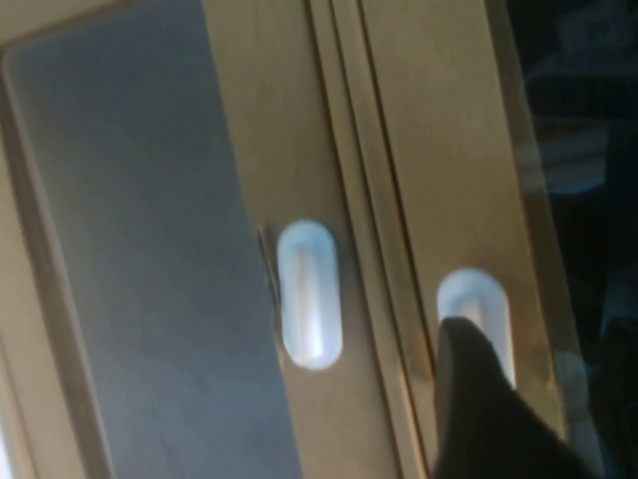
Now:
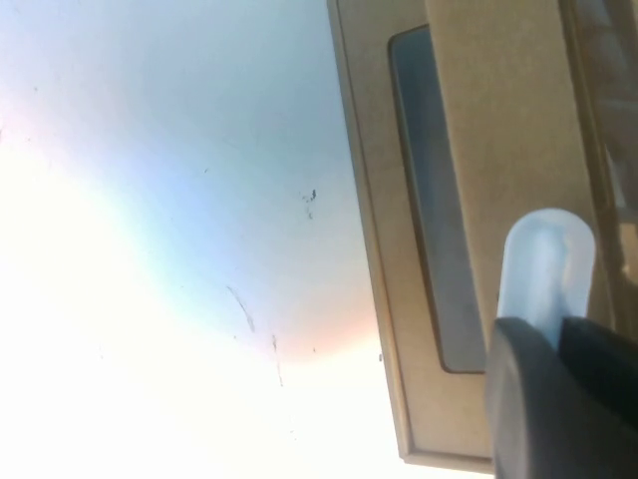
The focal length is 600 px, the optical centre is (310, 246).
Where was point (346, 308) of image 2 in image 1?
out of view
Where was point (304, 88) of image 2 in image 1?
out of view
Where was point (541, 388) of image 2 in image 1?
on the gripper
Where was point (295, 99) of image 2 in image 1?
out of view
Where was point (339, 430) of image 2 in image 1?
out of view
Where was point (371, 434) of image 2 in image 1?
out of view
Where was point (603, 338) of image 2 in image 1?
on the gripper
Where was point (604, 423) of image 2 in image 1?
on the gripper
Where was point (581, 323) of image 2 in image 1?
on the gripper
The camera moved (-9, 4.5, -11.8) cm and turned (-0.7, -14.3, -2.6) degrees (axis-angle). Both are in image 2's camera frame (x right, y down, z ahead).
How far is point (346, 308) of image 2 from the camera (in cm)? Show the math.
Same point in image 1: out of view, so can't triangulate
Depth ~ 33.1 cm
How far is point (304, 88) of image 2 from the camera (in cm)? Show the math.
Same point in image 1: out of view, so can't triangulate
Depth ~ 32.2 cm
